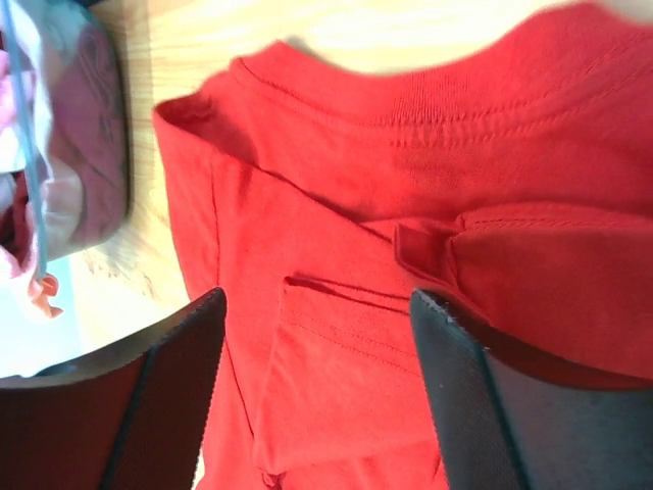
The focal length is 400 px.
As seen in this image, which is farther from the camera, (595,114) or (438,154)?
(438,154)

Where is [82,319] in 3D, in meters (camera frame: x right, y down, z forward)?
(-0.345, 0.109, 0.562)

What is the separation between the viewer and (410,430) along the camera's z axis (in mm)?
157

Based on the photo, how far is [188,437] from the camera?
108mm

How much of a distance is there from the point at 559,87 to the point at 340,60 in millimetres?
88

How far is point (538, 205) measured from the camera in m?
0.12

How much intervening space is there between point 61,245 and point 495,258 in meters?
0.33

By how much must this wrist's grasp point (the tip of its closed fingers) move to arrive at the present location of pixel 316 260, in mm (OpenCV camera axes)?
(-1, -12, 41)

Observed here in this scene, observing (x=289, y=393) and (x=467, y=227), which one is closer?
(x=467, y=227)

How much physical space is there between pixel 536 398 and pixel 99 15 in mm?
421

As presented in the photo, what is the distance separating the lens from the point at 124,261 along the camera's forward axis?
1.290 feet

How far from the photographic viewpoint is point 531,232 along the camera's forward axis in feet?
0.38

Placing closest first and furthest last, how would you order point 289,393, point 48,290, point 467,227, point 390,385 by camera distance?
point 467,227, point 390,385, point 289,393, point 48,290

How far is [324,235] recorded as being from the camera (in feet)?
0.60

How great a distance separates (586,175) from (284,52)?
0.462ft

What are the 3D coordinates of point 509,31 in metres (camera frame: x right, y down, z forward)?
(0.057, -0.065, 0.119)

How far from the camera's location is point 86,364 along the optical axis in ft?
0.26

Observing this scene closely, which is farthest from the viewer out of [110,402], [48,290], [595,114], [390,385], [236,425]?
[48,290]

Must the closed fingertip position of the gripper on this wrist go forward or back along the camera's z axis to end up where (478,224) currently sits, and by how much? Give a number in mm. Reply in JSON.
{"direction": "back", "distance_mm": 19}

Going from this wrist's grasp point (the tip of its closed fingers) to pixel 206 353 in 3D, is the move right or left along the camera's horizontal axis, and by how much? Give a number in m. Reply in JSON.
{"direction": "left", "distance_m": 0.035}

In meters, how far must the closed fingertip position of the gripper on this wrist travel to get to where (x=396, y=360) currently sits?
0.04

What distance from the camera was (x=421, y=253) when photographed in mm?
139

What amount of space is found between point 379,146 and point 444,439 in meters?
0.11

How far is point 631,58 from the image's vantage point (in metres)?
0.10

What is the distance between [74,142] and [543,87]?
12.28 inches

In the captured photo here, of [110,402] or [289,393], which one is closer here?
[110,402]

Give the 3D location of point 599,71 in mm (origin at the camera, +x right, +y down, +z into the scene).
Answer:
(74, -46, 104)
